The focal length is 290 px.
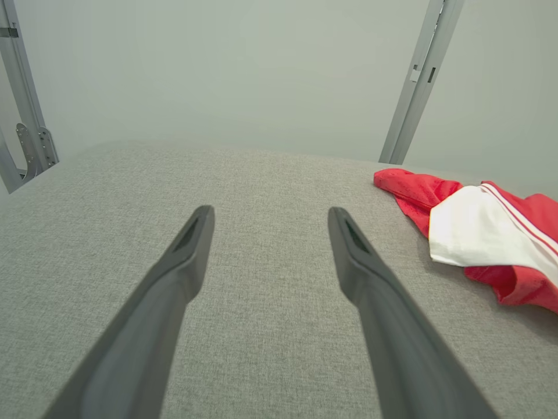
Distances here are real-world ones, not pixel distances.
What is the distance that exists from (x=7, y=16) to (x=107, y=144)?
541 mm

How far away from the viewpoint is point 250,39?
643mm

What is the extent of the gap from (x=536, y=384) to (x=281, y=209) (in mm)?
246

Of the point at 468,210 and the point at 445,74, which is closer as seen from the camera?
the point at 468,210

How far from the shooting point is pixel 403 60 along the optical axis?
2.195 ft

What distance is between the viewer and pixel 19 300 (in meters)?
0.195

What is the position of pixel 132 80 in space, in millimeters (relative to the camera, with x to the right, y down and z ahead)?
(-377, -334, 692)

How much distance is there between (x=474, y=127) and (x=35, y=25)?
114.4 cm

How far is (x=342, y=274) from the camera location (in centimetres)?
9.0

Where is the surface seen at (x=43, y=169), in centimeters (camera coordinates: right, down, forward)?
(-73.1, -12.5, 81.3)

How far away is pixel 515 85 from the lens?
2.298 ft

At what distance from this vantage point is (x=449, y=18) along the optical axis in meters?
0.626

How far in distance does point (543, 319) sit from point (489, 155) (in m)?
0.704

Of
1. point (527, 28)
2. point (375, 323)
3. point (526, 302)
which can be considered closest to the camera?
point (375, 323)

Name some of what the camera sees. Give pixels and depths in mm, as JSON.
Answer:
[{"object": "garment", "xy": [514, 244], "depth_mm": 252}]

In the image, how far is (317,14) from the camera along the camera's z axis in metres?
0.617

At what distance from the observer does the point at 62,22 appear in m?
0.616

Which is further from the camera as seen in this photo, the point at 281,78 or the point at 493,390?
the point at 281,78
